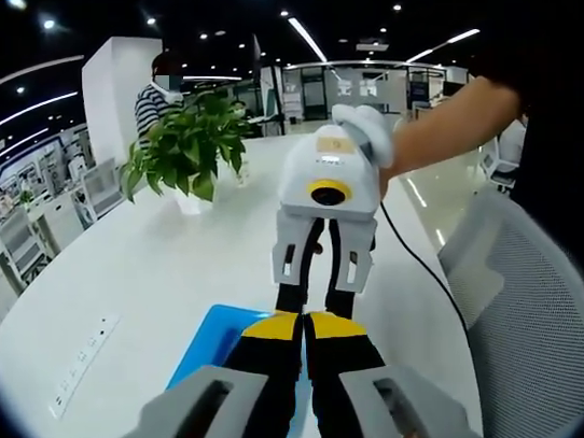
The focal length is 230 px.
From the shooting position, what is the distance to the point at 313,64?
4.908m

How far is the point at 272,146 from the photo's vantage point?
136.4 cm

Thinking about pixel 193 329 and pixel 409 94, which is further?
pixel 409 94

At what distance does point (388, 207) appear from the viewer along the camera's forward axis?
0.557 meters

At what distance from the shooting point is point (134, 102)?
2268 mm

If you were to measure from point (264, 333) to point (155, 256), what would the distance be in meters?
0.510

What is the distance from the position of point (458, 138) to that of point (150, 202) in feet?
3.224

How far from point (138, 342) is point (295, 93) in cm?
625.4

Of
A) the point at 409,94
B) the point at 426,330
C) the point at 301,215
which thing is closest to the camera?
the point at 301,215

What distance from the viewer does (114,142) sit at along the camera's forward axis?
2.262 m

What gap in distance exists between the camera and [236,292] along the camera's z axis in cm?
37.1

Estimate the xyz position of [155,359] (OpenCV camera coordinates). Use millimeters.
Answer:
(-207, 213, 248)

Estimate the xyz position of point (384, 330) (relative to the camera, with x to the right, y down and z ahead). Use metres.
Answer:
(0.125, 0.156, 0.268)

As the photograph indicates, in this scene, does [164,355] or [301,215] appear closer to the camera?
[301,215]

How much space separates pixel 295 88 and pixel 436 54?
4.014 m

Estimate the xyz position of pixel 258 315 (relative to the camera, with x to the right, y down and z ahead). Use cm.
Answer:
(-4.3, 12.2, 26.7)

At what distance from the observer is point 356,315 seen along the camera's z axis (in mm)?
300

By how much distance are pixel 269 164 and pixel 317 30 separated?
4.525 meters

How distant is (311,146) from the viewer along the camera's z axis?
14.1 centimetres

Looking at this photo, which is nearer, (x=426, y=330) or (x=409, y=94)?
(x=426, y=330)

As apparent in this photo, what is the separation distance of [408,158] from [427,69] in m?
6.535

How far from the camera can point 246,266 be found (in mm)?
429

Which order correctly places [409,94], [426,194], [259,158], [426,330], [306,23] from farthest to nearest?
[409,94]
[306,23]
[426,194]
[259,158]
[426,330]
